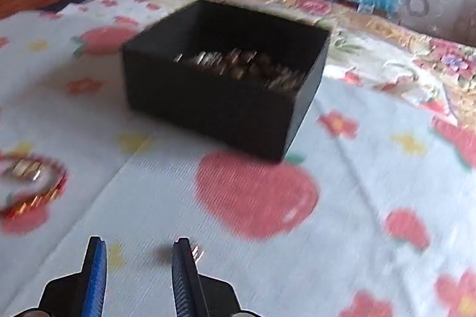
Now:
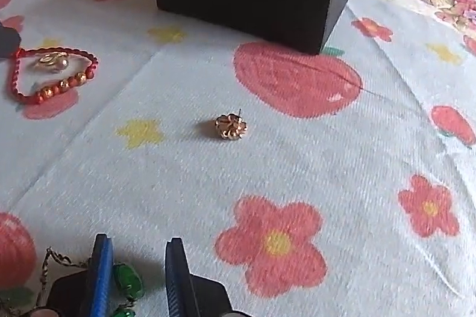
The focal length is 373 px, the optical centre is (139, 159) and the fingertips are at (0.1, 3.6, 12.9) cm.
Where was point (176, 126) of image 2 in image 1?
[137, 250]
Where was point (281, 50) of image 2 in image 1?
[243, 161]
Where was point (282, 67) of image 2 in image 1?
[242, 182]
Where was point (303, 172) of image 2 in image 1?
[250, 299]
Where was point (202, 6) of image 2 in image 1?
[170, 113]
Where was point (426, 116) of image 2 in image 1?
[380, 226]
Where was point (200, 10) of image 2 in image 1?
[168, 115]
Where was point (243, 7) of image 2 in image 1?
[208, 117]
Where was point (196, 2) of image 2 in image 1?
[164, 108]
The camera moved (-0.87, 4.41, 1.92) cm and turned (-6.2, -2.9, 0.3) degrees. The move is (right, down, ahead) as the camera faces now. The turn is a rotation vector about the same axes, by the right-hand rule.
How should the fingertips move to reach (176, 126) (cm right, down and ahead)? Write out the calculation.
In image 1: (137, 250)
Lens distortion: small
With the camera's turn undone = (137, 250) rotated by (6.2, 2.9, -0.3) degrees = (156, 208)
Parallax in y = 208 − 126 = 82 px
Pixels from centre = 208 − 159 = 49 px
Depth = (focal length × move down − pixels from centre × move ahead) / parallax = (373 × 4.41 − 49 × 1.92) / 82 = (1644.93 − 94.08) / 82 = 1550.85 / 82 = 18.9 cm
Right of the camera = (x − centre x) × depth / focal length = (176 − 139) × 18.9 / 373 = 1.9 cm
Down from the camera = (y − centre y) × depth / focal length = (126 − 159) × 18.9 / 373 = -1.7 cm
From the fingertips = (right, down, depth) − fingertips = (1.9, -1.7, 18.9) − (0.1, 3.6, 12.9) = (1.8, -5.3, 6.0) cm
Is that point where the fingertips would close? no
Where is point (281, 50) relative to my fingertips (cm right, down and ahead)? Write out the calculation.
In image 1: (243, 161)
Lens distortion: too large to triangulate
Depth by eye ≈ 21.6 cm
Right of the camera ≈ 9.0 cm
Down from the camera ≈ -6.9 cm
From the fingertips = (right, down, depth) − fingertips = (9.0, -6.9, 21.6) − (0.1, 3.6, 12.9) = (8.9, -10.5, 8.7) cm
Is that point where the fingertips would close? no
